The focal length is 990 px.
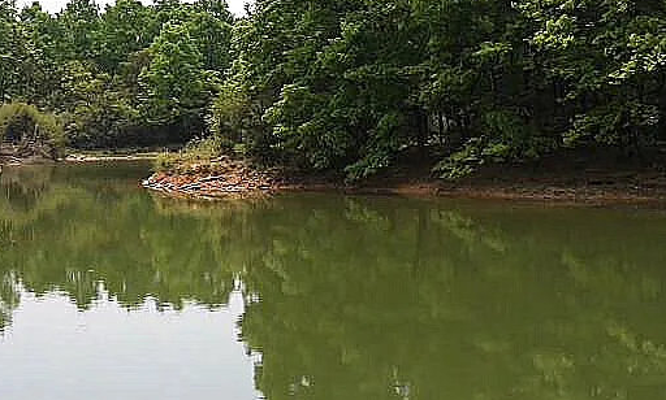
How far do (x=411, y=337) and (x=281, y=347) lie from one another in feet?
4.29

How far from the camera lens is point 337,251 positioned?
656 inches

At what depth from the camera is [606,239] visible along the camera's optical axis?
56.4ft

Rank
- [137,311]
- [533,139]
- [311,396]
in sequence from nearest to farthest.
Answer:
[311,396] < [137,311] < [533,139]

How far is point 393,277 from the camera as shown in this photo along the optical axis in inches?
546

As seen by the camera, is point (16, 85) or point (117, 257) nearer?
point (117, 257)

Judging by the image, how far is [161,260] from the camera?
16343mm

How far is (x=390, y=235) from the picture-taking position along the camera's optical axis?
1870cm

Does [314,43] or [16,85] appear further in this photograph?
[16,85]

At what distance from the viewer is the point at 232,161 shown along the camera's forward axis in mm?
32587

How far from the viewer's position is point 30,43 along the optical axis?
65.1 meters

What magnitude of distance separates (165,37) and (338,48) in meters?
36.7

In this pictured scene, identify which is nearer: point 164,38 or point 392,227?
point 392,227

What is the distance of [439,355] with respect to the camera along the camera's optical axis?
9243 millimetres

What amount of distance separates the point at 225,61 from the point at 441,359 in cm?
6236

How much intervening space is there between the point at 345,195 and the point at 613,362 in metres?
19.8

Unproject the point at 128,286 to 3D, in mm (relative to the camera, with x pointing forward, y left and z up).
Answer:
(13874, 2890, -1222)

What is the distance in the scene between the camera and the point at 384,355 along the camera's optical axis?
30.7 feet

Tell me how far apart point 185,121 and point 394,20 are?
3454 centimetres

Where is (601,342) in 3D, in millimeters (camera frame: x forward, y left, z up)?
(9676, -2558, -1355)

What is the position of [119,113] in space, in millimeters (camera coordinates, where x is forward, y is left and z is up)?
(61336, 13438, 5424)

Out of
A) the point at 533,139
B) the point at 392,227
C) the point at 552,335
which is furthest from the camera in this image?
the point at 533,139

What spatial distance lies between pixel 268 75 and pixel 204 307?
18.2m
